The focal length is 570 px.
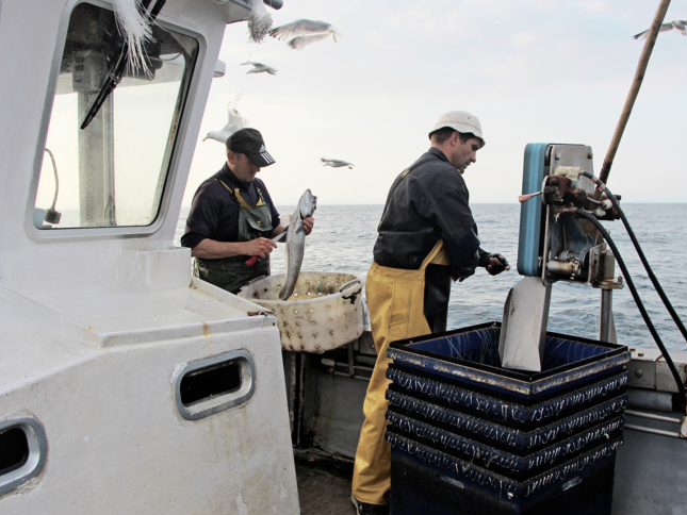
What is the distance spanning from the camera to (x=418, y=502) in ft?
7.89

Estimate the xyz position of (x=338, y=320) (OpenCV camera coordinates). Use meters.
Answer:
(-0.03, 0.35, 3.18)

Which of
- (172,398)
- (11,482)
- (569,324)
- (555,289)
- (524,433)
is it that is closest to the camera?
(11,482)

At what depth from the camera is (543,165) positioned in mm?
2344

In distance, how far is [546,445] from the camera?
2045mm

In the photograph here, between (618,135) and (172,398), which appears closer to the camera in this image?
(172,398)

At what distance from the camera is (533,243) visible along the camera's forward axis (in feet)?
7.80

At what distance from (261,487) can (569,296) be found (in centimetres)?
1179

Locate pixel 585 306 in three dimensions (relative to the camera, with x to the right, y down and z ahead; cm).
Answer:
(478, 98, 1109)

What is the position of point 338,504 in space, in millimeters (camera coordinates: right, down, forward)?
(-28, 1371, 3158)

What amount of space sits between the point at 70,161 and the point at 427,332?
181 cm

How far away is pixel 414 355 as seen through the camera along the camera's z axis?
2.31 meters

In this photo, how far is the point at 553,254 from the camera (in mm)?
2364

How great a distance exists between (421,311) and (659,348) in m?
1.13

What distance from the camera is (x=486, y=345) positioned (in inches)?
115

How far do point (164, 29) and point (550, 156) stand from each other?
1.60m

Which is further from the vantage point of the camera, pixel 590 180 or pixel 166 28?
pixel 590 180

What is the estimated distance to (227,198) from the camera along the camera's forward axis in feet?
11.6

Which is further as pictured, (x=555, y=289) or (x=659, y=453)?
(x=555, y=289)

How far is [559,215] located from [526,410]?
0.86 metres

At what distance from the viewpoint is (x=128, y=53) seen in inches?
81.2

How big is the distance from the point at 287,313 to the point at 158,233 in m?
0.98

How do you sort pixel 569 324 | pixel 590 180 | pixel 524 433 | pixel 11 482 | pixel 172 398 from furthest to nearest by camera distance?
pixel 569 324 → pixel 590 180 → pixel 524 433 → pixel 172 398 → pixel 11 482
